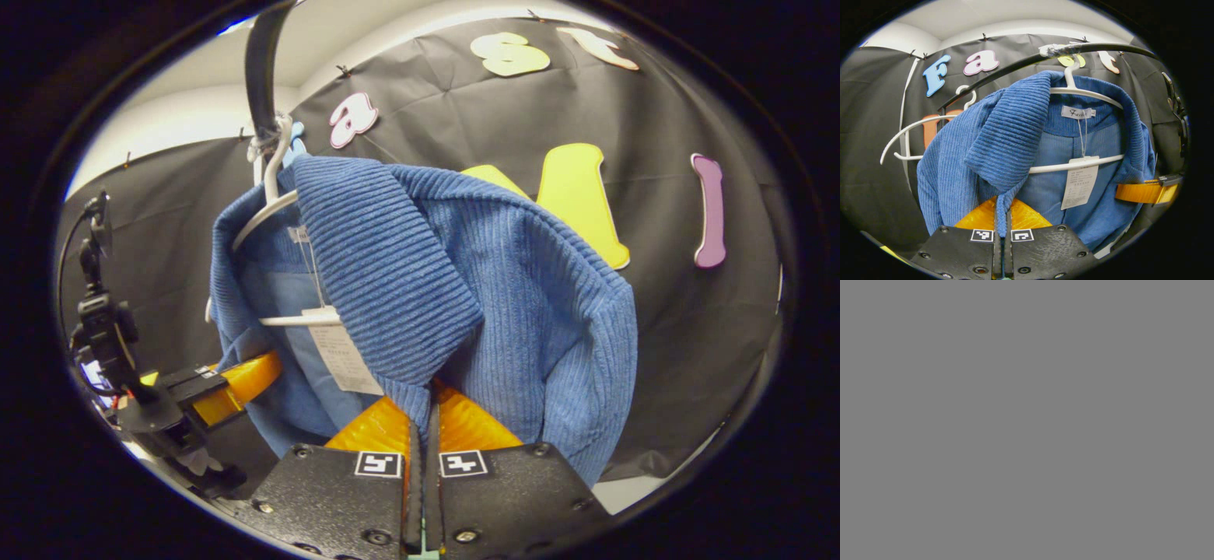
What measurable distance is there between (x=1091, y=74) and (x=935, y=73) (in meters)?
0.941

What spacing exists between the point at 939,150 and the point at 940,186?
0.040 metres

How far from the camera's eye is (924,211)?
8.3cm

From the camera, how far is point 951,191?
0.087 m

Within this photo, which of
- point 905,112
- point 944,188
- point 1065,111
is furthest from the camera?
point 905,112

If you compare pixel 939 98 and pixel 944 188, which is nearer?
pixel 944 188

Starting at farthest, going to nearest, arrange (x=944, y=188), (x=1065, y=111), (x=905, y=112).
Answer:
(x=905, y=112) → (x=1065, y=111) → (x=944, y=188)

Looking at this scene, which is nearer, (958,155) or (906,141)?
(958,155)

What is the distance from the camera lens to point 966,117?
9.9cm

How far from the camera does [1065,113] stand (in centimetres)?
13.7

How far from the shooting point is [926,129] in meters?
0.530

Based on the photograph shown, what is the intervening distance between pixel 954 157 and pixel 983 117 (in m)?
0.047

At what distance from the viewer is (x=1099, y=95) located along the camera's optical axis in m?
0.128

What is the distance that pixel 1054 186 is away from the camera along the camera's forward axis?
140 millimetres

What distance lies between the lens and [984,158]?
0.291ft

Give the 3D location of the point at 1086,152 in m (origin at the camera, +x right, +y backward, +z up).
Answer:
(0.078, -0.150, -0.018)

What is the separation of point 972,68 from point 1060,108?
0.675m

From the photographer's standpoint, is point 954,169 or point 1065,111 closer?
point 954,169

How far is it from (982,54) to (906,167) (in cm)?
93.6

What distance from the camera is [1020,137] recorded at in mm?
91

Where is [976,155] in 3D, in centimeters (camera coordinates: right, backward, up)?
(-3.8, -8.7, -1.3)

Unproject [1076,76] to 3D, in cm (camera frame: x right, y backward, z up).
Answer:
(6.7, -12.9, 9.0)

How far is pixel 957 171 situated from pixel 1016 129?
64 mm
